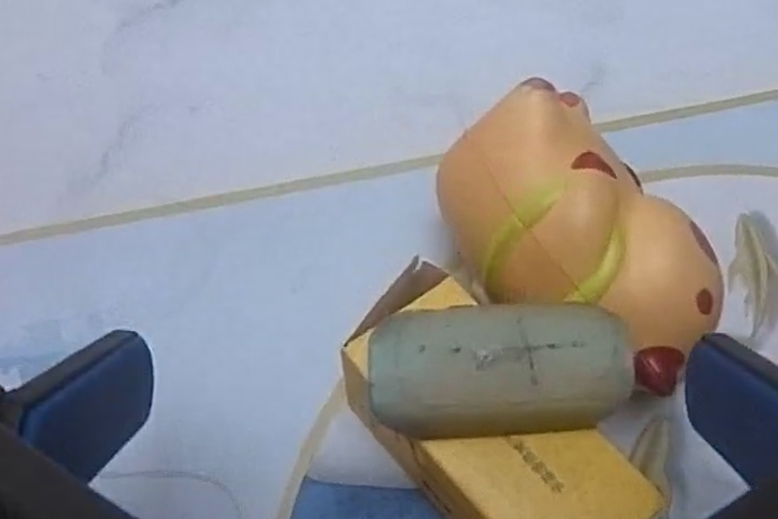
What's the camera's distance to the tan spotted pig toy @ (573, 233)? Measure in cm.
about 17.4 cm
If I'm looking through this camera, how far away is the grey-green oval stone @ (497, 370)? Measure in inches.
about 6.0 in
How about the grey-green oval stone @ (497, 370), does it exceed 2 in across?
no
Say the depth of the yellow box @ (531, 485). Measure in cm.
about 15.2 cm
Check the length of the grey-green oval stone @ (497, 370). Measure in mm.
about 51 mm
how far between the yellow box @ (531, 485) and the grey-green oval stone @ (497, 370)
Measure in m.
about 0.025 m
